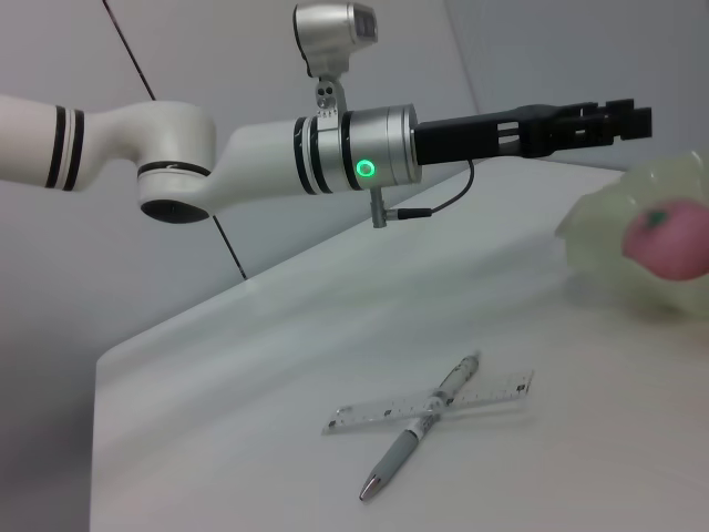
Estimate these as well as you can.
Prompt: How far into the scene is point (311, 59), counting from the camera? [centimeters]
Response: Roughly 44.7 centimeters from the viewpoint.

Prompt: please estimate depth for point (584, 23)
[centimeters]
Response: I'd say 67.5 centimeters.

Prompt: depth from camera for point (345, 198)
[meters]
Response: Close to 0.909 meters.

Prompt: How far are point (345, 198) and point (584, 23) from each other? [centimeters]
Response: ~37.0 centimeters

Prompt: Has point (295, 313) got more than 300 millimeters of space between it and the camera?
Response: yes

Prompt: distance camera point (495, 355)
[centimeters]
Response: 49.8 centimeters or so.

